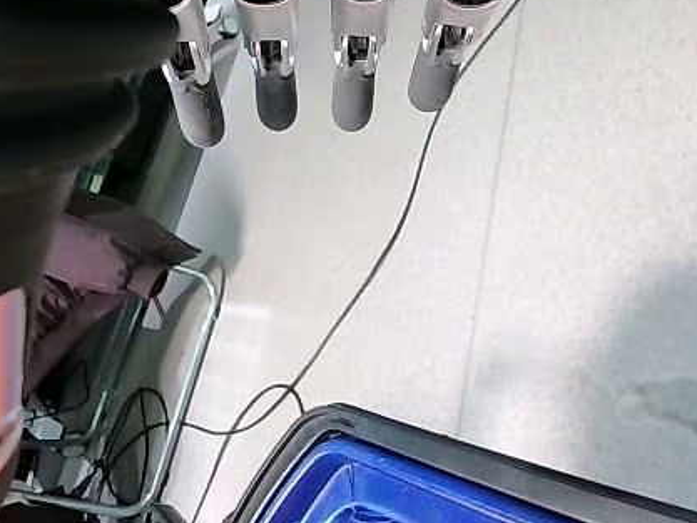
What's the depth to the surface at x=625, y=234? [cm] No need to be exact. roughly 61 centimeters
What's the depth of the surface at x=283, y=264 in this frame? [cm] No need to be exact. roughly 100 centimeters
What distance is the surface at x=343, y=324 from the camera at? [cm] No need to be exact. roughly 85 centimeters
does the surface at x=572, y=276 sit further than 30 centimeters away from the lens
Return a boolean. true
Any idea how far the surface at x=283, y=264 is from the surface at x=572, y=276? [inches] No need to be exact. roughly 21 inches
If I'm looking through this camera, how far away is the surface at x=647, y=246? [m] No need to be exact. roughly 0.59 meters
